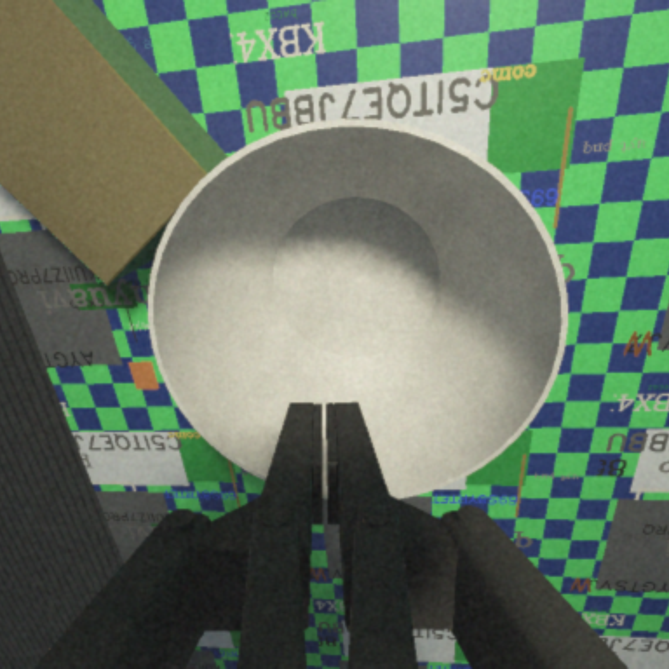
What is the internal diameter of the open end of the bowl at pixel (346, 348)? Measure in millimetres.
146mm

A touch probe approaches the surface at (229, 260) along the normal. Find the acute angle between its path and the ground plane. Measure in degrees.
28°

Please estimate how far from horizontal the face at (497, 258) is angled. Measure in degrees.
67°

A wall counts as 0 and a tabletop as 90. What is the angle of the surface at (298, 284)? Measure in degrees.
90°

